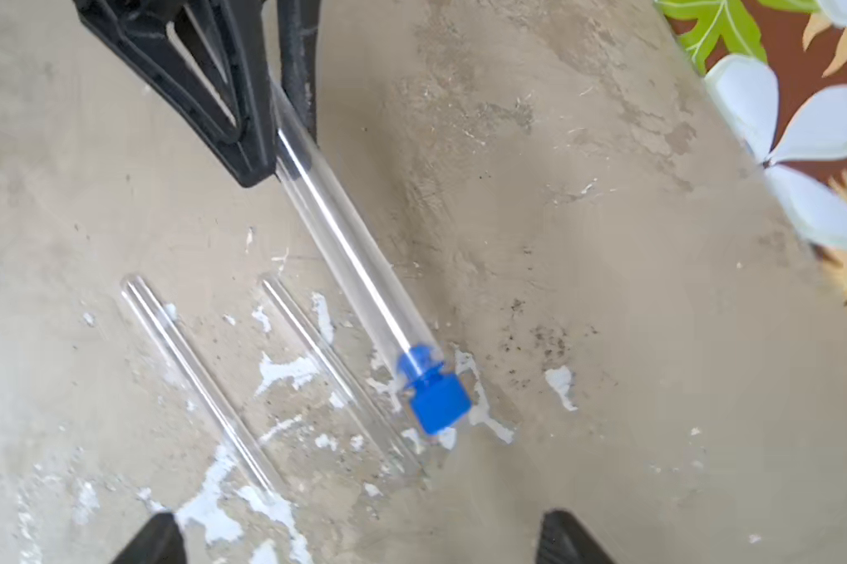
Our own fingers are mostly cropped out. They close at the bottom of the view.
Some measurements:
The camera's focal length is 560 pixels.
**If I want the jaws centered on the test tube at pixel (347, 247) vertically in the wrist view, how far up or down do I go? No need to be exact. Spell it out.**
Fifteen millimetres up.

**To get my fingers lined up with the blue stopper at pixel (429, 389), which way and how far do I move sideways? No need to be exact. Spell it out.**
Seventeen millimetres right.

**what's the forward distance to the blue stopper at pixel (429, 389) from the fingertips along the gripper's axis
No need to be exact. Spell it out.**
Forty-eight millimetres.

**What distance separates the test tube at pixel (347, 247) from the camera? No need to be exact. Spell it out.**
One hundred fifty-three millimetres.

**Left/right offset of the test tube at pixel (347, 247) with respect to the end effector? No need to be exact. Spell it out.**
Five millimetres left.

